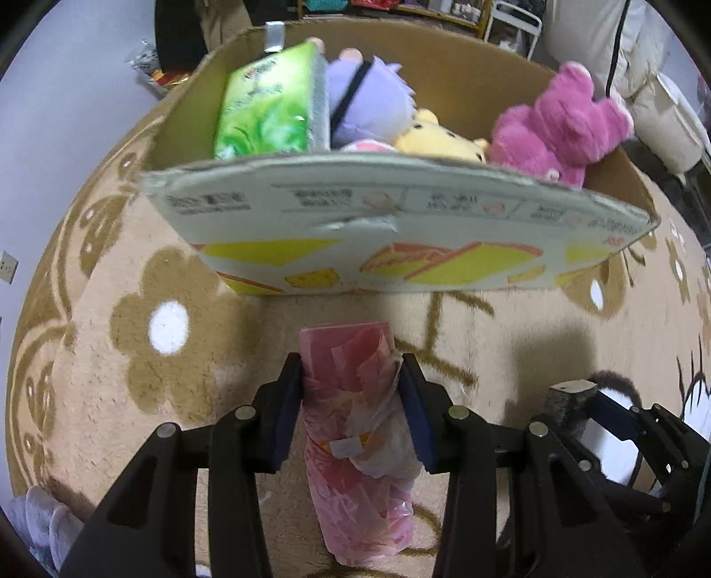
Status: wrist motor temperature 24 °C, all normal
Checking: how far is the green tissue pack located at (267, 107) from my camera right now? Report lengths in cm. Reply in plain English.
From the lens, the green tissue pack located at (267, 107) is about 9.5 centimeters away.
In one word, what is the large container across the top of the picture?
Box
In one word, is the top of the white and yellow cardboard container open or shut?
Open
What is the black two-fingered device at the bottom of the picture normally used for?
Gripping and holding objects
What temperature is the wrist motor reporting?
24 °C
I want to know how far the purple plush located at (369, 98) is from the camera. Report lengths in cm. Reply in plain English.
The distance from the camera to the purple plush located at (369, 98) is 12.7 centimeters.
